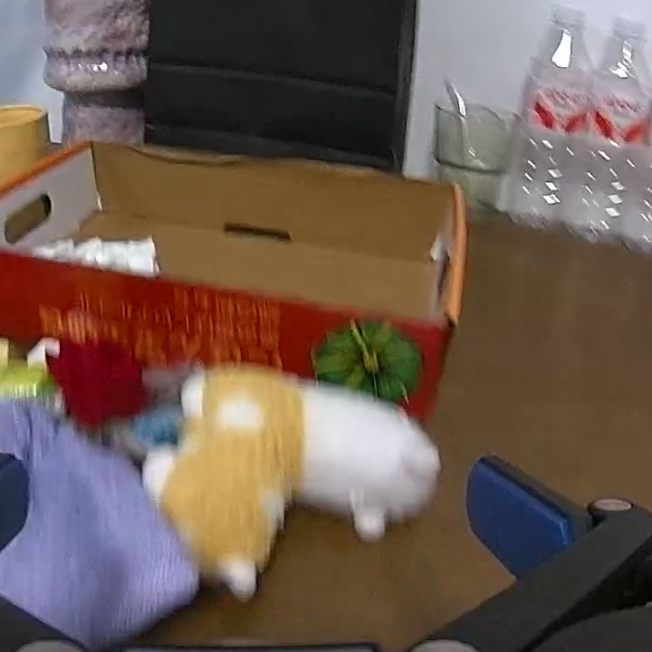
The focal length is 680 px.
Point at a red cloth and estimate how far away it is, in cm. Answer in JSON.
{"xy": [100, 378], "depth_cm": 32.6}
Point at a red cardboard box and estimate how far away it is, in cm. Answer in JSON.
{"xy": [326, 272], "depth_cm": 53.2}
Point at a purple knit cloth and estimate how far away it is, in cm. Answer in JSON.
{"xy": [94, 561], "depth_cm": 23.7}
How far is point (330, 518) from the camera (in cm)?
30.5
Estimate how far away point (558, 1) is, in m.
0.57
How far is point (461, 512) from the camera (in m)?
0.31
